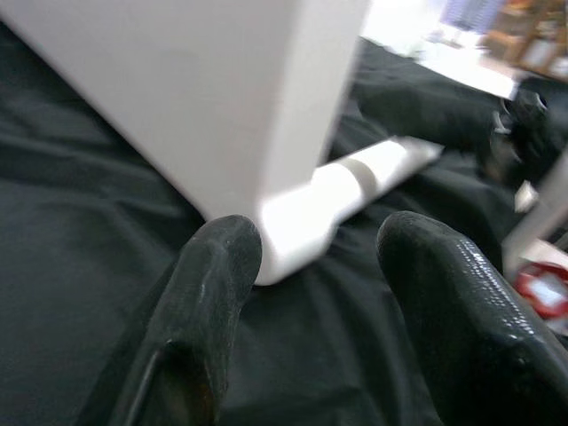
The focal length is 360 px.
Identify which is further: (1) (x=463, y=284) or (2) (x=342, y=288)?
(2) (x=342, y=288)

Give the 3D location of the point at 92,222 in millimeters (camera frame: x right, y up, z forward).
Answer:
(-111, -7, 205)

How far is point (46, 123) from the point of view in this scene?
10.19 inches

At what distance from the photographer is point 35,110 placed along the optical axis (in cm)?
26.7

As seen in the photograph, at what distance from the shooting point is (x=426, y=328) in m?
0.07

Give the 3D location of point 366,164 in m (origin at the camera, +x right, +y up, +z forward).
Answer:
(0.052, 0.030, 0.233)

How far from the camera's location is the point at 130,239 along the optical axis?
0.665 ft

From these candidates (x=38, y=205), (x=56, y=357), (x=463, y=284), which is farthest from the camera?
(x=38, y=205)

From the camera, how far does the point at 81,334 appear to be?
0.515 ft

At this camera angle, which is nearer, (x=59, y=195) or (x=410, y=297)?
(x=410, y=297)

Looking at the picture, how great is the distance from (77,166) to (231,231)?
0.648 ft

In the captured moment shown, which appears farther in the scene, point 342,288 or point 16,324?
point 342,288

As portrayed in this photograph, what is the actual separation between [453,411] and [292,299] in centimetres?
13.8

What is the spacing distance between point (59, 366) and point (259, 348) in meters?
0.09

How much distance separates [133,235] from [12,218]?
6.2cm

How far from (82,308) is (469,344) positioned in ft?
0.54

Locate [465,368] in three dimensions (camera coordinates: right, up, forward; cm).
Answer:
(3.0, -2.7, 6.0)

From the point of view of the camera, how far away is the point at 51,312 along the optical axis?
0.16m

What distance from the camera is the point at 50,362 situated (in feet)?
0.48

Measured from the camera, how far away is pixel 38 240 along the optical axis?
18.7cm

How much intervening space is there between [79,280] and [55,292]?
0.037ft

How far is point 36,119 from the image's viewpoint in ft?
0.85

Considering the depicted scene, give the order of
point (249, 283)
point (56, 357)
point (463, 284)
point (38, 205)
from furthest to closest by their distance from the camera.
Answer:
point (38, 205)
point (56, 357)
point (249, 283)
point (463, 284)
